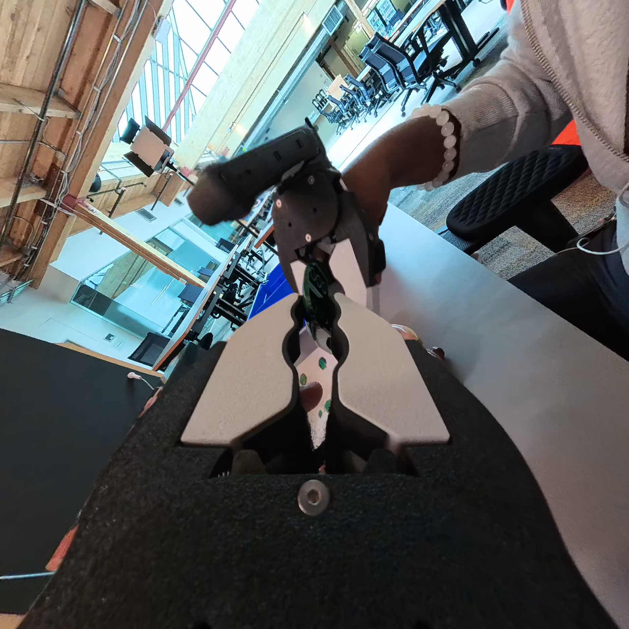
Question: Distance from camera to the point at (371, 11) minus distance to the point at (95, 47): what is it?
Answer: By about 5.5 ft.

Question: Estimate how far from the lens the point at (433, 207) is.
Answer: Close to 6.1 ft.

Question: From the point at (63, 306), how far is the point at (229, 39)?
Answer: Around 18.9 ft, point to point.

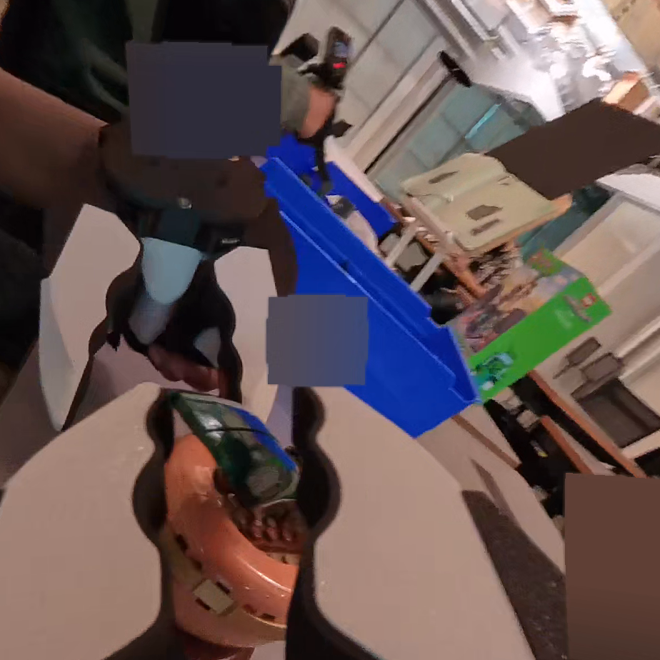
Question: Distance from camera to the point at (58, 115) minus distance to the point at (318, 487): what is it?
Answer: By about 0.8 ft.

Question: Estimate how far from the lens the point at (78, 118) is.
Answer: Close to 1.1 ft.

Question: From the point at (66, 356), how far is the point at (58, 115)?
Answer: Around 0.7 ft, point to point.

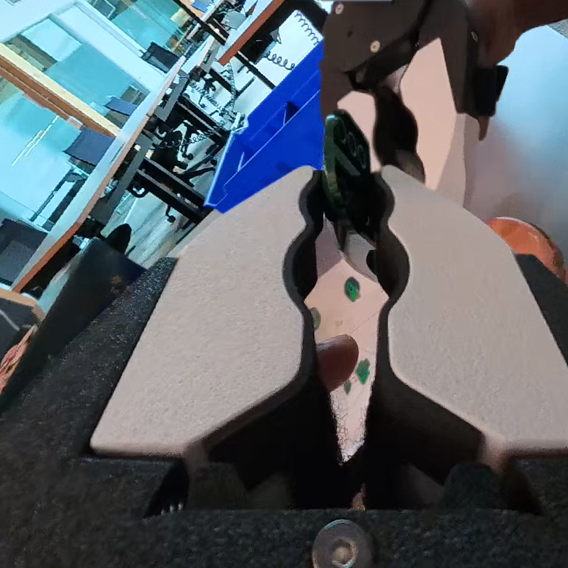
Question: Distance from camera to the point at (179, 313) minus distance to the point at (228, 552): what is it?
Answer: By about 0.1 ft.

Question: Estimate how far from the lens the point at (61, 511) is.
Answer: Close to 0.2 ft.

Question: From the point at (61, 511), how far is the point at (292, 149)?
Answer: Around 1.6 ft, point to point.

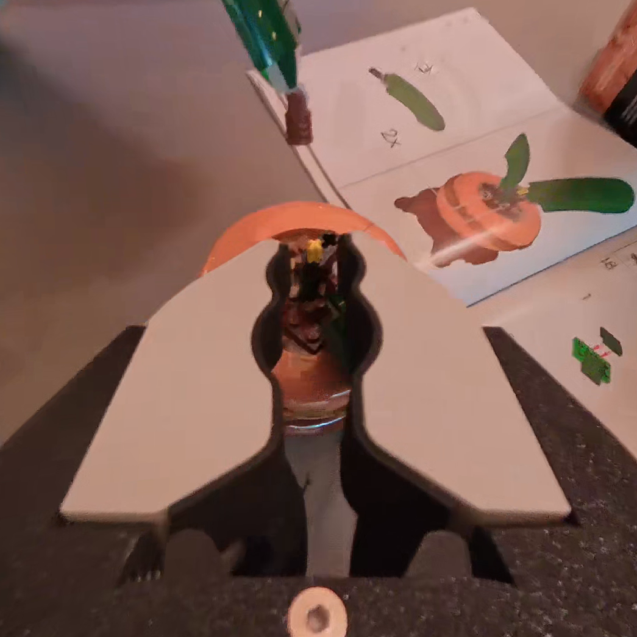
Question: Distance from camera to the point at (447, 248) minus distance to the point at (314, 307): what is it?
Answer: By about 0.3 ft.

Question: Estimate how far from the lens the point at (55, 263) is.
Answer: Close to 0.8 ft.

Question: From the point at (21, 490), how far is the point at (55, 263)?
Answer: Around 0.7 ft, point to point.

